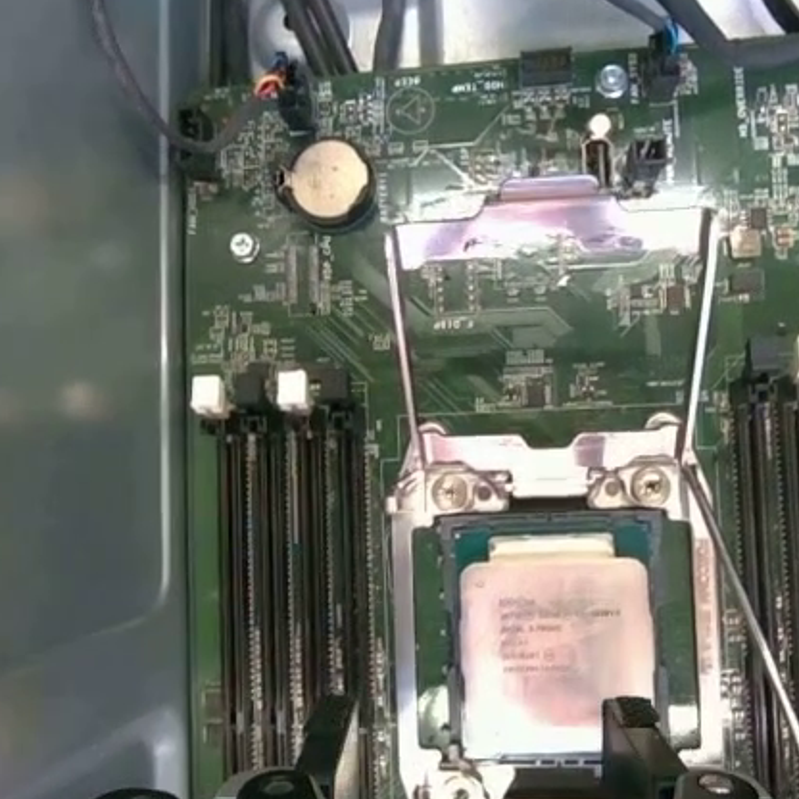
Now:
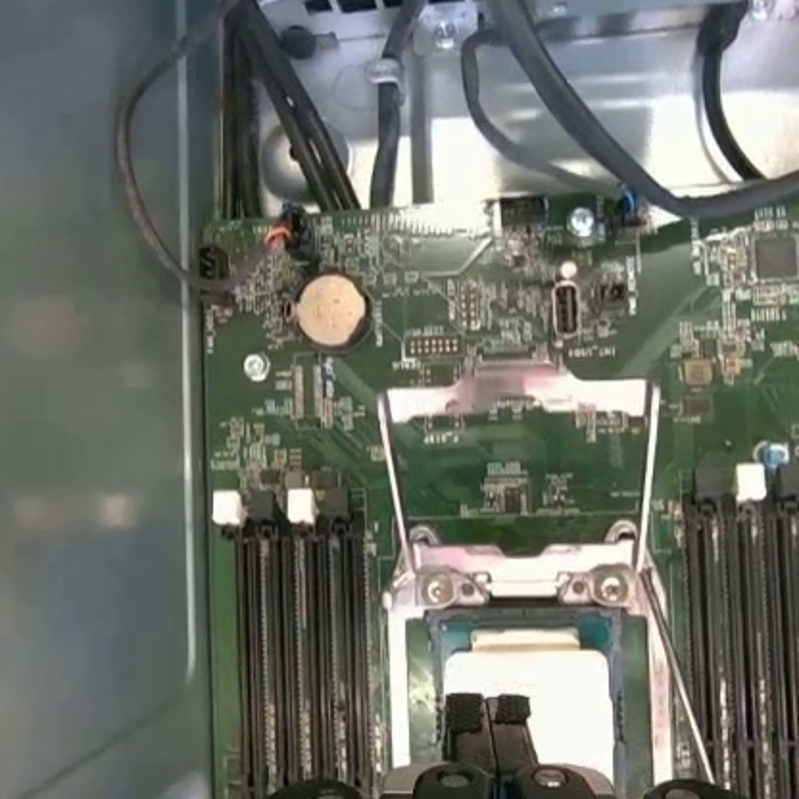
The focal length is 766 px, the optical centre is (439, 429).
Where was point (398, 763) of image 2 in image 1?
[401, 695]
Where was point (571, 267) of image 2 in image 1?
[603, 121]
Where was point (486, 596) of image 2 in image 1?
[506, 499]
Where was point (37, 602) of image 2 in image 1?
out of view
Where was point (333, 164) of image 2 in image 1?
[332, 33]
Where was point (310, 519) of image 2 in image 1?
[303, 405]
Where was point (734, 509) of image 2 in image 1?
[793, 392]
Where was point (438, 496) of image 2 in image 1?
[450, 389]
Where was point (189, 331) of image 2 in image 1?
[168, 208]
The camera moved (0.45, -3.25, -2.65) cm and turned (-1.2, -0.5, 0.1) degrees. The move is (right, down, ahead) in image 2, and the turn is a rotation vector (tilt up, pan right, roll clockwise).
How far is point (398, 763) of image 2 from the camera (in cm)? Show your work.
Match in image 1: (401, 695)
Lens distortion: small
With the camera's turn undone = (401, 695) rotated by (1.2, 0.5, -0.1) degrees = (408, 677)
Shift in y = 677 - 763 = -86 px
Pixels from centre = 677 - 429 = 248 px
Depth = (focal length * move down - pixels from centre * move ahead) / shift = (766 * (-3.25) - 248 * (-2.65)) / (-86) = (-2489.5 - (-657.2)) / (-86) = -1832.3 / (-86) = 21.3 cm
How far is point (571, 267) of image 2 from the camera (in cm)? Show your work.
Match in image 1: (603, 121)
Lens distortion: small
With the camera's turn undone = (603, 121) rotated by (1.2, 0.5, -0.1) degrees = (611, 101)
Shift in y = 101 - 267 = -166 px
Pixels from centre = 101 - 429 = -328 px
Depth = (focal length * move down - pixels from centre * move ahead) / shift = (766 * (-3.25) - (-328) * (-2.65)) / (-166) = (-2489.5 - 869.2) / (-166) = -3358.7 / (-166) = 20.2 cm
